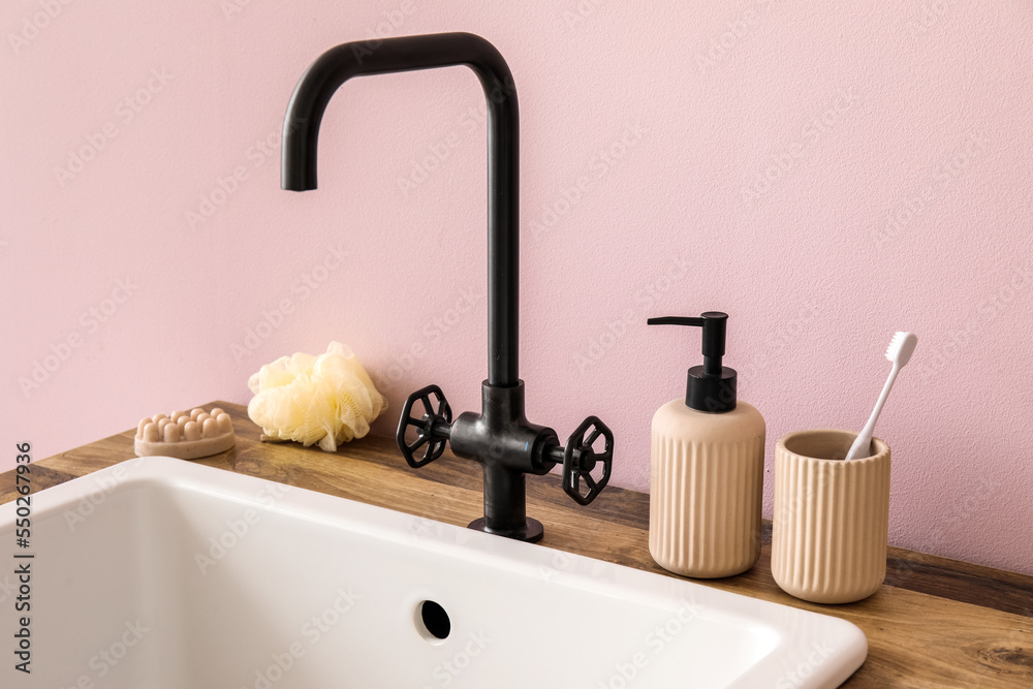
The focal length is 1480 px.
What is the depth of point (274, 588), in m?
1.079
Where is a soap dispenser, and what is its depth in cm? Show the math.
Position in the image: (707, 468)
Edges: (705, 577), (709, 311)
Size in the image = √((709 − 705)² + (577 − 311)²) = 266 px
Actual size ≈ 17.9 cm
Depth = focal length × actual size / size in the image = 1480 × 17.9 / 266 = 99.6 cm
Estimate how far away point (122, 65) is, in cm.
142.7
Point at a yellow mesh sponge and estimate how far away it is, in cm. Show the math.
Position in the image: (315, 398)
Edges: (251, 399), (386, 400)
Size in the image = √((386 − 251)² + (400 − 399)²) = 135 px
Actual size ≈ 11.4 cm
Depth = focal length × actual size / size in the image = 1480 × 11.4 / 135 = 125.0 cm
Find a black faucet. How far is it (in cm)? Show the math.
Position in the image: (501, 384)
Edges: (385, 41), (538, 537)
Size in the image = √((538 − 385)² + (537 − 41)²) = 519 px
Actual size ≈ 36.1 cm
Depth = focal length × actual size / size in the image = 1480 × 36.1 / 519 = 102.9 cm
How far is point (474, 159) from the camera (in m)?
1.205
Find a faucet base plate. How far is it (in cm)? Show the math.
Position in the image: (518, 534)
Edges: (468, 526), (544, 533)
Size in the image = √((544 − 468)² + (533 − 526)²) = 76 px
Actual size ≈ 5.6 cm
Depth = focal length × actual size / size in the image = 1480 × 5.6 / 76 = 109.1 cm
